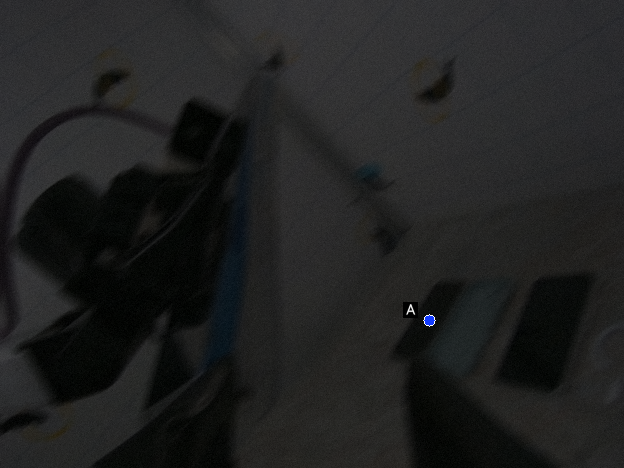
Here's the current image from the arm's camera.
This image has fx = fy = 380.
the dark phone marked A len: 14.6 cm
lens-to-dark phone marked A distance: 56.3 cm
